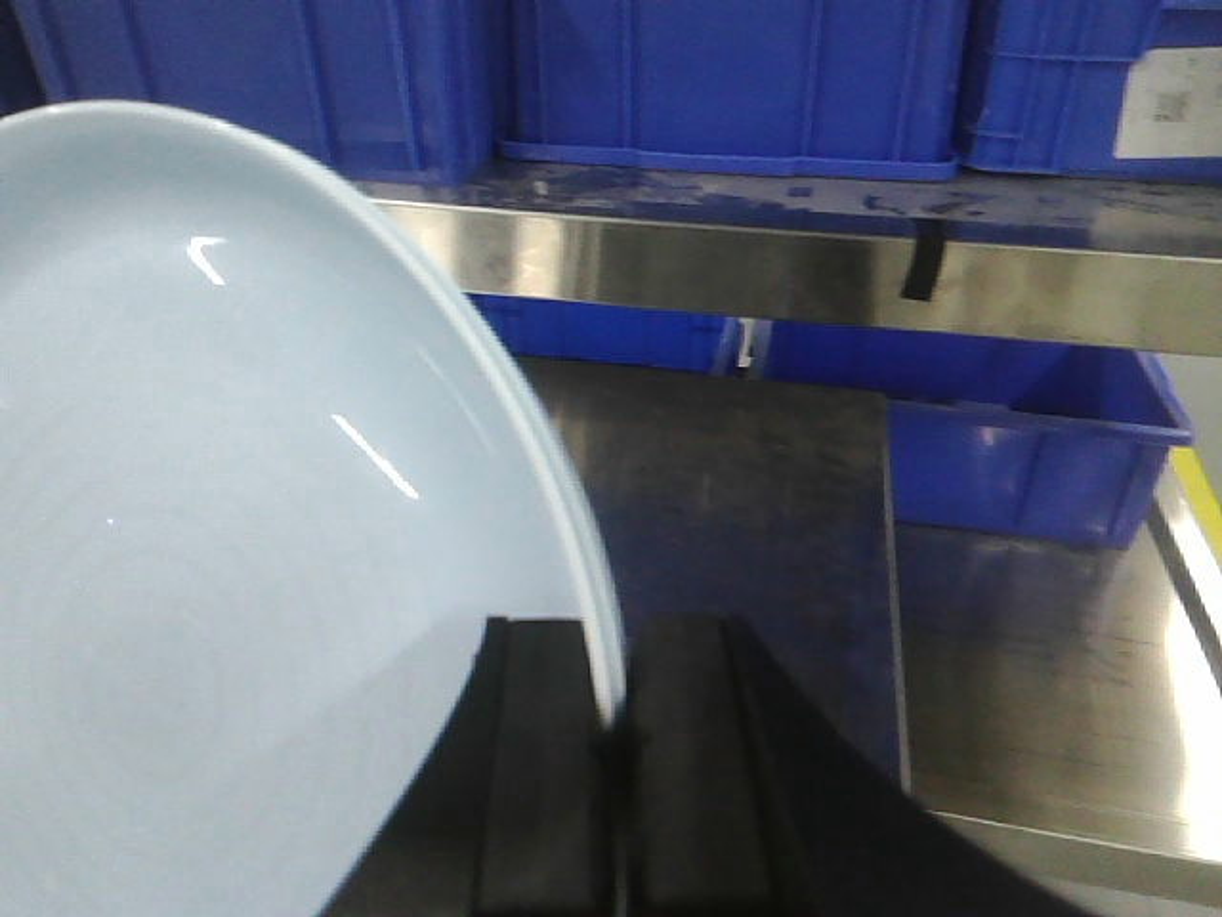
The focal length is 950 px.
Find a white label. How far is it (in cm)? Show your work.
Position in the image: (1169, 100)
Edge pixels: (1167, 48), (1167, 159)
Apparent span = 159 - 48 = 111 px
Actual span ≈ 7.6 cm
Depth = focal length × actual span / apparent span = 950 × 7.6 / 111 = 65.0 cm
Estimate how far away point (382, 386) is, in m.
0.145
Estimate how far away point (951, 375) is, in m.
1.314
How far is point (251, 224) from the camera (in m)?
0.145
